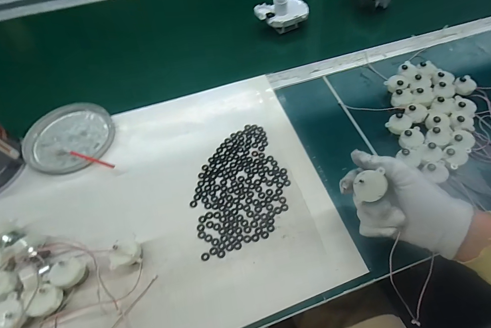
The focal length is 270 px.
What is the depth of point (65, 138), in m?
0.426
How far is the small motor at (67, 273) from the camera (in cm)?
31.7
